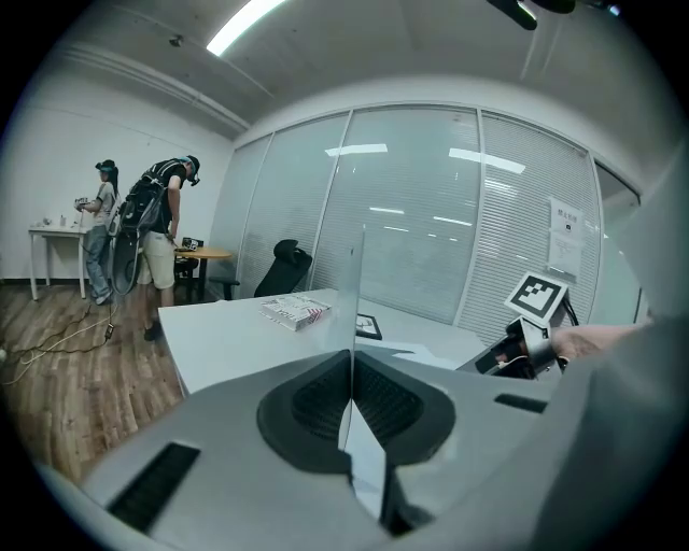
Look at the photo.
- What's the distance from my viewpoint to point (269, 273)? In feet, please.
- About 4.1 ft
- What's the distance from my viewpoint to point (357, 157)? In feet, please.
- About 3.7 ft
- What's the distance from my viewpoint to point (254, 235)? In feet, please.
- About 5.2 ft
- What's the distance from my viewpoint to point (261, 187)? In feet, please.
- About 5.2 ft
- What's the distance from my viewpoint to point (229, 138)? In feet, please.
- About 6.2 ft
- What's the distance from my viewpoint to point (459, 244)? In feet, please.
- About 2.8 ft
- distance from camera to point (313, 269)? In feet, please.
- About 4.2 ft
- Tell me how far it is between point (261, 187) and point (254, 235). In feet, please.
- About 1.8 ft
